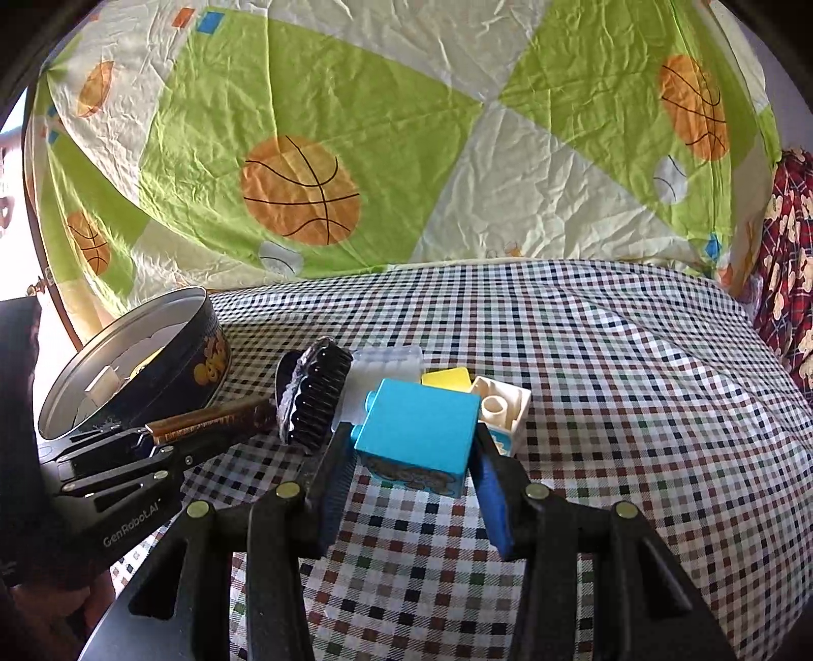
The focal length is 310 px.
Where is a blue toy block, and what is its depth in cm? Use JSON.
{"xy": [413, 439], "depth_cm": 10.0}
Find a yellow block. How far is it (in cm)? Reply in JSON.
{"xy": [450, 380], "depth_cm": 19.1}
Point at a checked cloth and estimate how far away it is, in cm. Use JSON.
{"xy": [661, 402], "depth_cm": 17.3}
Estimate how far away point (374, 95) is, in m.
0.259
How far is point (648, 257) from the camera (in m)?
0.317
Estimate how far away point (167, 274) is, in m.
0.424
